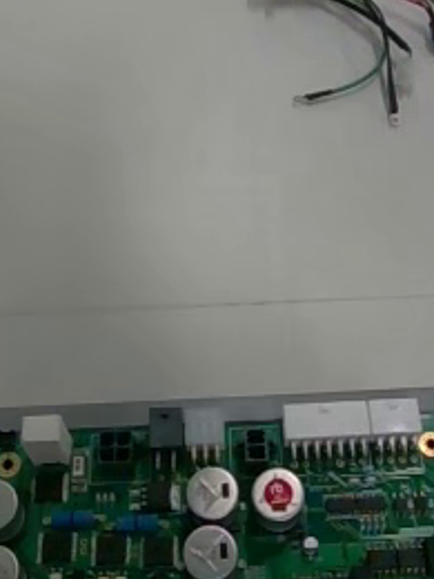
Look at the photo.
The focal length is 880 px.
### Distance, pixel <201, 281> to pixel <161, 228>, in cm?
The distance is about 5 cm.

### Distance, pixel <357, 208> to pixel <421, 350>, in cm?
The distance is about 11 cm.

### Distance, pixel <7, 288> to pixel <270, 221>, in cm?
The distance is about 17 cm.

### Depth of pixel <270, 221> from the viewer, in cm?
Depth: 57 cm.

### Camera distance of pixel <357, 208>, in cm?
I'd estimate 57 cm.

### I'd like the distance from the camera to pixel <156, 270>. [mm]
The depth is 552 mm.

